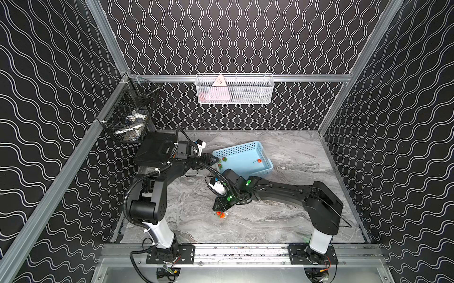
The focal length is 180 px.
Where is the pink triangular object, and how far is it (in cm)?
(219, 91), 87.4 cm
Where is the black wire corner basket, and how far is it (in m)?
(131, 105), 1.025 m
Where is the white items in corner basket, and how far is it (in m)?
(136, 121), 0.882 m
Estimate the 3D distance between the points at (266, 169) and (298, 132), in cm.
46.4
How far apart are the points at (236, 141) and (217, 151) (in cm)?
20.2
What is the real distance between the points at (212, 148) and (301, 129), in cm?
64.8
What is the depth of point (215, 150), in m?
1.02
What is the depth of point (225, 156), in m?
1.07
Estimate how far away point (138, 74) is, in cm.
95.4
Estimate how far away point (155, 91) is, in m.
0.94
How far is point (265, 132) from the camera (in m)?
1.22
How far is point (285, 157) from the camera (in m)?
1.09
